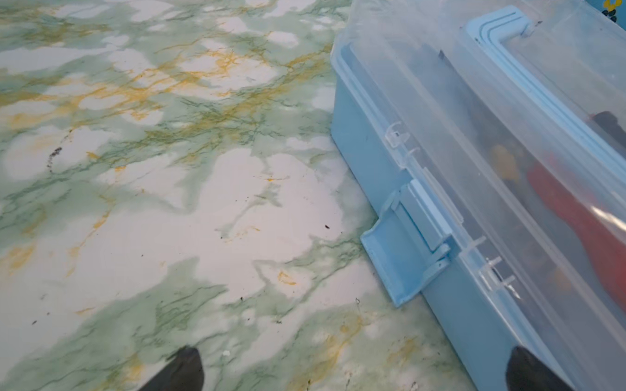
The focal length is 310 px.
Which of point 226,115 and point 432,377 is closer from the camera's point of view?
point 432,377

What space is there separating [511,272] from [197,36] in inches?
12.98

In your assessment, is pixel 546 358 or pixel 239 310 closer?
pixel 546 358

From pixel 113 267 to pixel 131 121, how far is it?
0.364ft

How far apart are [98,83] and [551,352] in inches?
13.51

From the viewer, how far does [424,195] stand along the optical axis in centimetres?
15.5

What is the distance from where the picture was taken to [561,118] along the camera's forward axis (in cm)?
11.0

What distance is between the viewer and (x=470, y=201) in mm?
140

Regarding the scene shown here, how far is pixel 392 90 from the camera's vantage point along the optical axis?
0.17 m

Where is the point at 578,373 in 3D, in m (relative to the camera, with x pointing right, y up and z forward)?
(0.104, -0.066, 0.111)

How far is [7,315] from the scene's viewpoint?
18.1 centimetres

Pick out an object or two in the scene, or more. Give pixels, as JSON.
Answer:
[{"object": "tool kit", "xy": [370, 129]}]

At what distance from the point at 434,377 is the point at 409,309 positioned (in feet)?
0.12

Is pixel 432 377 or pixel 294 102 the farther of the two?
pixel 294 102

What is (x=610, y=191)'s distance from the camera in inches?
3.78

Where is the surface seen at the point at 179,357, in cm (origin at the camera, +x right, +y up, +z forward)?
(-3.5, -4.1, 9.2)

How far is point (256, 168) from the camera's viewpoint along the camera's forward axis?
0.24 metres

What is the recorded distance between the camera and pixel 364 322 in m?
0.19
